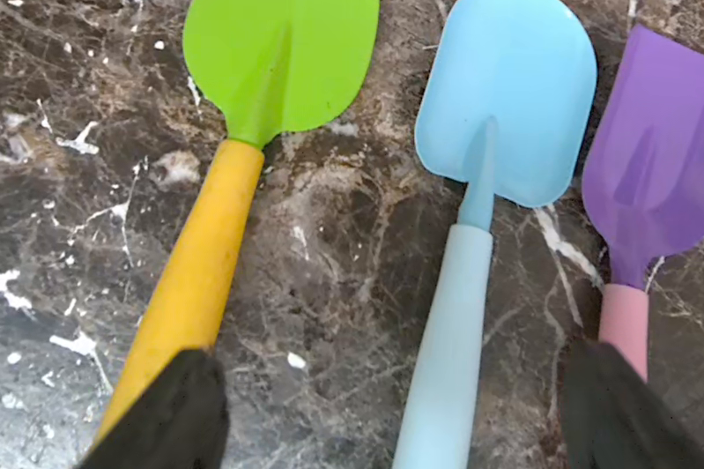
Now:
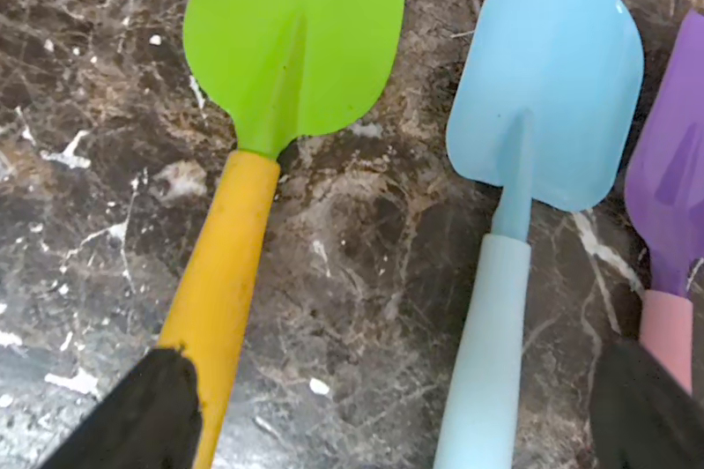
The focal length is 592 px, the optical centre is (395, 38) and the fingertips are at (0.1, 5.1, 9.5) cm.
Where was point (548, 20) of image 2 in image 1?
[509, 33]
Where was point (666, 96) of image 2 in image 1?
[619, 104]
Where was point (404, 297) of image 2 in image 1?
[377, 282]
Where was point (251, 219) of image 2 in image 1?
[238, 204]
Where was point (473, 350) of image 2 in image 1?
[437, 334]
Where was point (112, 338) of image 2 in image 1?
[110, 306]
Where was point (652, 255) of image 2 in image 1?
[611, 252]
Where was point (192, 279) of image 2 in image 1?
[182, 255]
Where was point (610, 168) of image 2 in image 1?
[567, 169]
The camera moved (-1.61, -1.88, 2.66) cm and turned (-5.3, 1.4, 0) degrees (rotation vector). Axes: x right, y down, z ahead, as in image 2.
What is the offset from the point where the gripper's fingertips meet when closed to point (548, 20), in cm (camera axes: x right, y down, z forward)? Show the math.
Same point in image 1: (509, 33)
Lens distortion: small
With the camera's turn undone = (509, 33) rotated by (5.3, -1.4, 0) degrees = (495, -22)
Disparity in x = 495 - 548 = -53 px
Pixels from centre = 495 - 395 = 100 px
Depth = (focal length * move right - pixels from centre * move ahead) / disparity = (592 * (-1.61) - 100 * 2.66) / (-53) = (-953.12 - 266) / (-53) = -1219.12 / (-53) = 23.0 cm
Right of the camera = (x - centre x) * depth / focal length = (548 - 395) * 23.0 / 592 = 5.9 cm
Down from the camera = (y - centre y) * depth / focal length = (20 - 38) * 23.0 / 592 = -0.7 cm
From the fingertips = (right, down, depth) - fingertips = (5.9, -0.7, 23.0) - (0.1, 5.1, 9.5) = (5.8, -5.8, 13.5) cm
Between the fingers? no
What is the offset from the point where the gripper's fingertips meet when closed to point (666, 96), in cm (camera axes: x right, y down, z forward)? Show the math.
Same point in image 1: (619, 104)
Lens distortion: small
With the camera's turn undone = (619, 104) rotated by (5.3, -1.4, 0) degrees = (601, 49)
Disparity in x = 601 - 666 = -65 px
Pixels from centre = 601 - 395 = 206 px
Depth = (focal length * move right - pixels from centre * move ahead) / disparity = (592 * (-1.61) - 206 * 2.66) / (-65) = (-953.12 - 547.96) / (-65) = -1501.08 / (-65) = 23.1 cm
Right of the camera ≈ 10.6 cm
Down from the camera ≈ 2.1 cm
From the fingertips = (right, down, depth) - fingertips = (10.6, 2.1, 23.1) - (0.1, 5.1, 9.5) = (10.5, -3.0, 13.6) cm
Between the fingers? no
